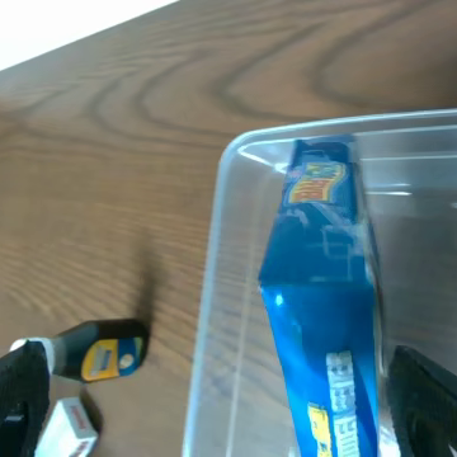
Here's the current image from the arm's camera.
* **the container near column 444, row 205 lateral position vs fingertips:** 13 centimetres right.
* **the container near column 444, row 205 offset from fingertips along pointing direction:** 15 centimetres.
